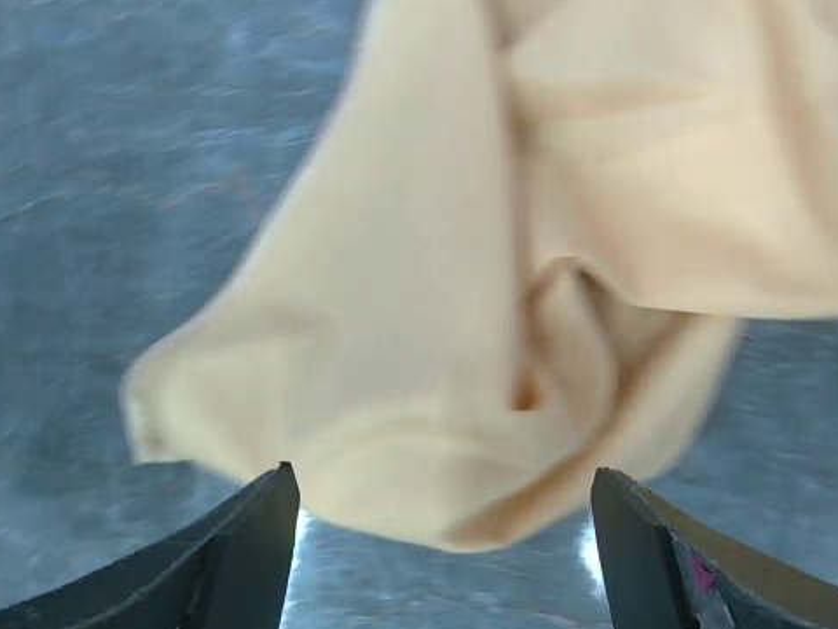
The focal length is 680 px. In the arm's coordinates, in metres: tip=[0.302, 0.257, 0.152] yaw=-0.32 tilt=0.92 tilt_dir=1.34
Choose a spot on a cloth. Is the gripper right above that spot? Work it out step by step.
Cloth: pixel (573, 172)
Where the gripper would land: (472, 465)
Error right in the picture ≈ 0.038 m
Error up in the picture ≈ 0.116 m
Picture right, in the arm's axes = (cos(yaw), sin(yaw)) = (cos(-0.32), sin(-0.32)) = (0.949, -0.315)
Picture up, in the arm's axes = (-sin(yaw), cos(yaw)) = (0.315, 0.949)
Move = error right × picture right + error up × picture up = 0.038 × (0.949, -0.315) + 0.116 × (0.315, 0.949) = (0.073, 0.098) m
Target = tip + move = (0.302, 0.257) + (0.073, 0.098) = (0.375, 0.355) m
Distance to move = √(0.073² + 0.098²) = 0.122 m
Lined up (within 0.02 m)? 0.122 ≥ 0.02, so no
